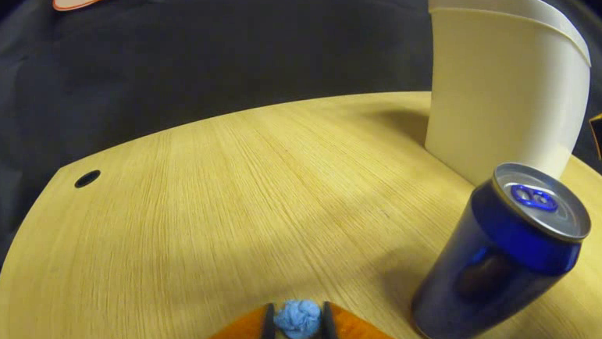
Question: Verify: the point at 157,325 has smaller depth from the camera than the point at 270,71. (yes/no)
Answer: Yes

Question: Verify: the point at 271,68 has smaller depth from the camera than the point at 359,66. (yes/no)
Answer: Yes

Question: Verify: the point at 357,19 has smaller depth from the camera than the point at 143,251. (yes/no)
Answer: No

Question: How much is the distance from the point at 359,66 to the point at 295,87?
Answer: Approximately 13.1 cm.

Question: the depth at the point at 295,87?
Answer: The depth is 39.6 cm.

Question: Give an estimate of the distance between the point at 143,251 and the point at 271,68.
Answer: I'd say 32.8 cm.

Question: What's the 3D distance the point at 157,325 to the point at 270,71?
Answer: Estimated: 38.1 cm.

